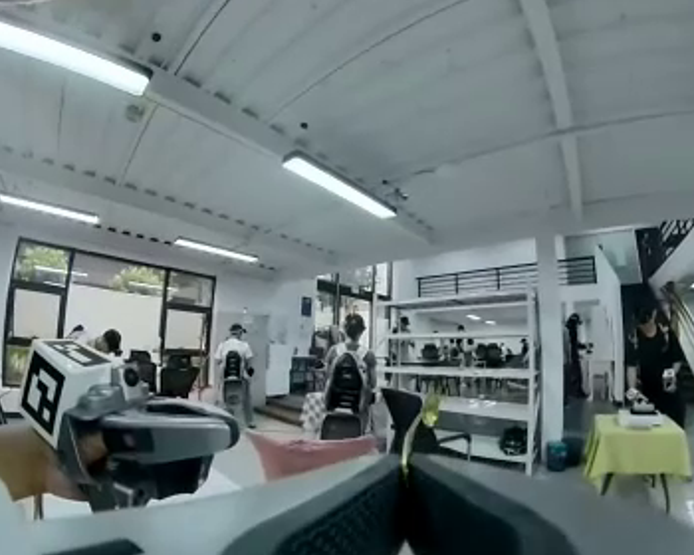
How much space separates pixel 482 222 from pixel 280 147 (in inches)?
99.73

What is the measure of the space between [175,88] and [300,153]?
3.009ft

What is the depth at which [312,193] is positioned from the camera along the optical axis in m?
3.23

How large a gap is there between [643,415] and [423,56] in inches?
110.17

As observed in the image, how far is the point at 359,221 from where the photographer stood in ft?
12.52

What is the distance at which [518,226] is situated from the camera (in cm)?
316.6

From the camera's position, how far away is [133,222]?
4.23 metres

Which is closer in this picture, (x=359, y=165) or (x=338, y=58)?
(x=338, y=58)

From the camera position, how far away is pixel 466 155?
2.28 meters

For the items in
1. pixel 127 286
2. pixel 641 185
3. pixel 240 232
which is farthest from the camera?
pixel 127 286

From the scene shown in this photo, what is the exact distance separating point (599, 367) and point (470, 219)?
3661mm

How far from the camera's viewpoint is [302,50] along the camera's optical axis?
5.064 ft

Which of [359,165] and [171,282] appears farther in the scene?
[171,282]

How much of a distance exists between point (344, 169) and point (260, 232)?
6.761 feet

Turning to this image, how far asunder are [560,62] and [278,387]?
19.261ft

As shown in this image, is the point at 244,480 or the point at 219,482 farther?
the point at 244,480

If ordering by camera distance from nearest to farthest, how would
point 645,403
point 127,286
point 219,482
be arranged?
point 219,482
point 645,403
point 127,286

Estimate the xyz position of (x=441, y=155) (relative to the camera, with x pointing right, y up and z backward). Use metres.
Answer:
(0.760, 1.044, -2.370)

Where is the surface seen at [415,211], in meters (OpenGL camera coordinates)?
(0.780, 0.788, -3.418)

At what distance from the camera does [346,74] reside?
1694 mm

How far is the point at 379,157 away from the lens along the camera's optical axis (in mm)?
2505

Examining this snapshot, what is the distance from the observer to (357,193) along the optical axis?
2403 millimetres

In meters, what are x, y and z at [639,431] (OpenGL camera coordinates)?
(1.921, -1.006, -1.250)
